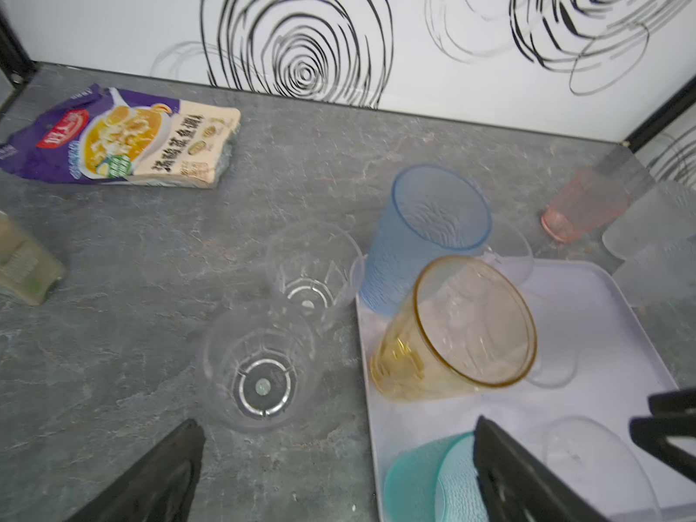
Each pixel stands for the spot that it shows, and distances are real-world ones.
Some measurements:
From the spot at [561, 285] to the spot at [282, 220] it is 39 cm.
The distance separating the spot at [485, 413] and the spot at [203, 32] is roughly 62 cm.
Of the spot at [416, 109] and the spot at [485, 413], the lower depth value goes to the spot at [485, 413].
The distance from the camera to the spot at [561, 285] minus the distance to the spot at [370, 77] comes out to -12 cm.
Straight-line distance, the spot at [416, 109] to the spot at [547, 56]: 24 cm.
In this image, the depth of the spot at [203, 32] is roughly 45 cm.
